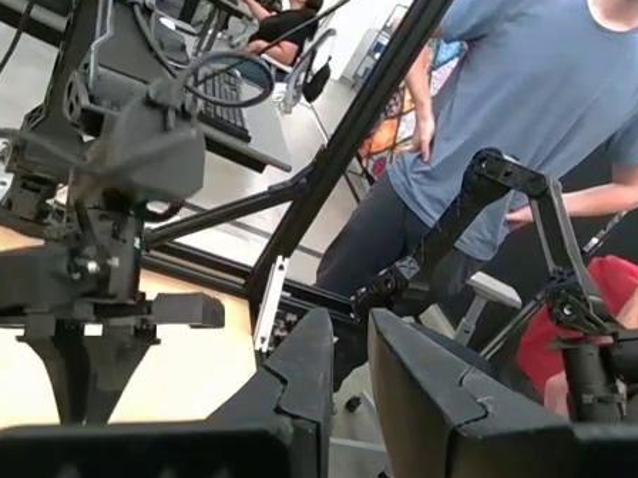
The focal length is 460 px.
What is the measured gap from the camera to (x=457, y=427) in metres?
0.059

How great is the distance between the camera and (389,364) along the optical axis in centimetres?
8.5

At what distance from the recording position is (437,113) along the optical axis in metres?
1.054

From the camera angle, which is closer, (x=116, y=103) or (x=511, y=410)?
(x=511, y=410)

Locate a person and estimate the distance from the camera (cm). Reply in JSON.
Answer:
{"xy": [548, 111], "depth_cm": 95.8}

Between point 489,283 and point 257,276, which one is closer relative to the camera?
point 257,276

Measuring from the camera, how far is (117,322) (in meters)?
0.306

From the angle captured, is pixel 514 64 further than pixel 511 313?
No

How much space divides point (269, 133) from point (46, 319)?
41.51 inches

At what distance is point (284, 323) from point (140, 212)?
486 millimetres

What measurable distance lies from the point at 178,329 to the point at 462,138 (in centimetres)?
72.2

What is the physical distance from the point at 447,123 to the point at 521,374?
3.177 ft

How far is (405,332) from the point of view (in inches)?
3.54

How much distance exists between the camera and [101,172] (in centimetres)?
28.4

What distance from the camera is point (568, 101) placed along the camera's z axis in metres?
0.943

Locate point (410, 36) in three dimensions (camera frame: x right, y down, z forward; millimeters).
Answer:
(115, -255, 583)

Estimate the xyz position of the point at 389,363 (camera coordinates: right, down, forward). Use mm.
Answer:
(13, 23, 85)

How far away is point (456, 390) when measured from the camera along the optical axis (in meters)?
0.067
